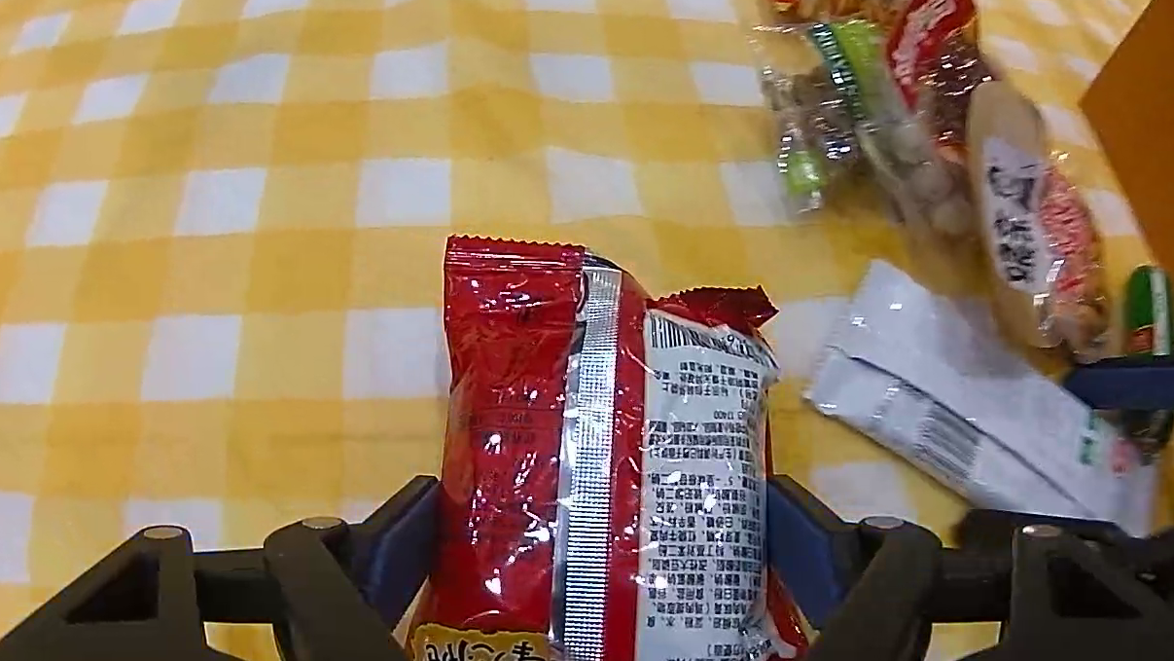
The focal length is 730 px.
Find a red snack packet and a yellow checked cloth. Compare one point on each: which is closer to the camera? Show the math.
Red snack packet: at (603, 553), depth ≈ 12.3 cm
Yellow checked cloth: at (170, 114), depth ≈ 22.4 cm
Compare the depths: 12.3 < 22.4
Closer to the camera: red snack packet
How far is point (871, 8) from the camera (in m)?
0.279
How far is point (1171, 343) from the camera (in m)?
0.222
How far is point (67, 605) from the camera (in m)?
0.063
